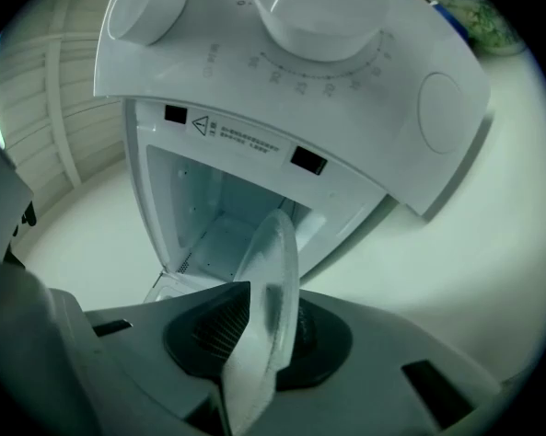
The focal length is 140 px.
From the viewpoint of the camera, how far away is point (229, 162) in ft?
0.29

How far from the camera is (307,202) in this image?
9.6 cm

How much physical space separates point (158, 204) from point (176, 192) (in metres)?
0.03

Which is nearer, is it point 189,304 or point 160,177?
point 189,304

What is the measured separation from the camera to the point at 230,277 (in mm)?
311

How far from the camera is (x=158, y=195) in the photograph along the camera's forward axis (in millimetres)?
135

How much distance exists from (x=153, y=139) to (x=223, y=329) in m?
0.16

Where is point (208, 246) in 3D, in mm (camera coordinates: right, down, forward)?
(-165, 73, 333)

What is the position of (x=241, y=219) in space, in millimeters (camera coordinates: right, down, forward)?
(-99, 4, 430)

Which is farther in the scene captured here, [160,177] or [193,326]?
[160,177]

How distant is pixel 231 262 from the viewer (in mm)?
339

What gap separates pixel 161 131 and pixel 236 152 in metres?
0.07

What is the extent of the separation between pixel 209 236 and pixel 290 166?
1.086 ft

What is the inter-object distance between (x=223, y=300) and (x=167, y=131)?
0.13 meters

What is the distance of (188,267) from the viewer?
0.918ft

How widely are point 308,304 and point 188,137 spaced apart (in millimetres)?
139

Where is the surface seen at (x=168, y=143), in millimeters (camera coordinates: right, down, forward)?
(-85, -62, 89)

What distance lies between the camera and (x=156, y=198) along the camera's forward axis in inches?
5.24

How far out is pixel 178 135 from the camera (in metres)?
0.08

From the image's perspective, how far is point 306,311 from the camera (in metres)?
0.07
